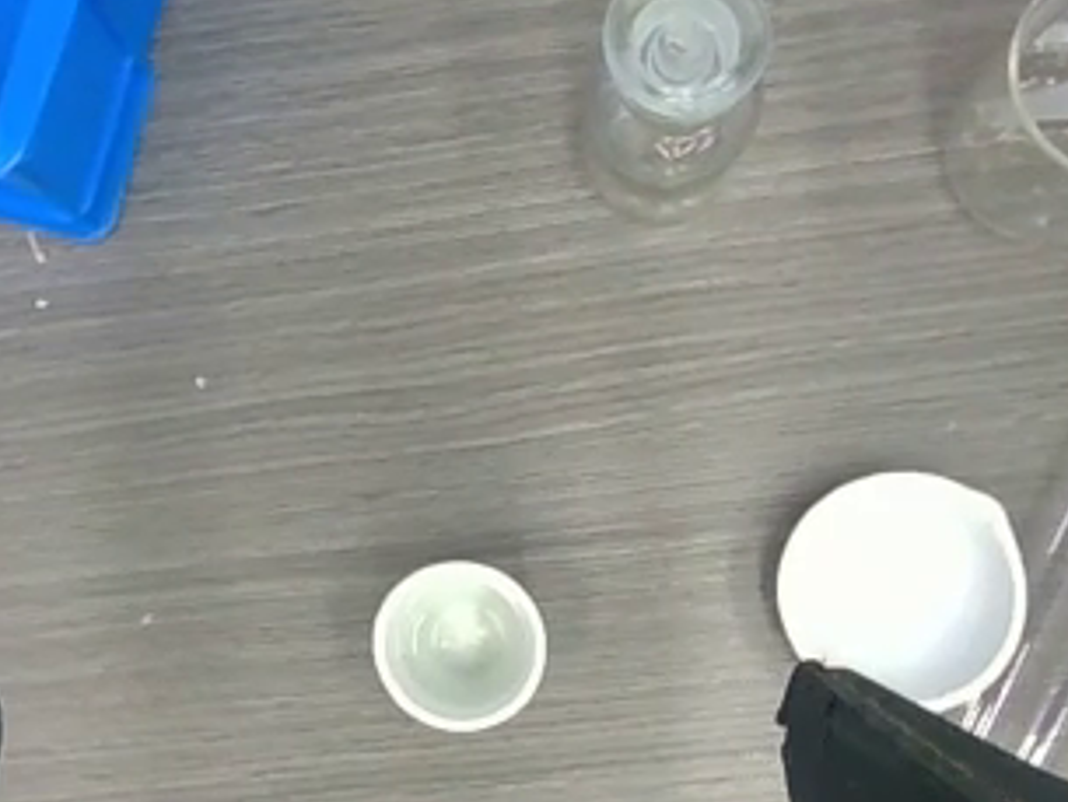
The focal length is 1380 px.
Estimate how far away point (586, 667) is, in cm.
39.8
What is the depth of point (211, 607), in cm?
41.1
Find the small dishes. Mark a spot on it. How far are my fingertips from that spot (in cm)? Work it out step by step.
Where the fingertips would meet: at (385, 687), depth ≈ 14.9 cm
Small dishes: at (456, 646), depth ≈ 38.4 cm
Ahead = object depth - fingertip depth = 38.4 - 14.9 = 23.5 cm
Right of the fingertips ≈ 1.5 cm
Down from the fingertips ≈ 1.7 cm
Distance = sqrt(ahead^2 + right^2 + down^2) = sqrt(23.5^2 + 1.5^2 + 1.7^2) = 23.6 cm
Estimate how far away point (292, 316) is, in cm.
41.2
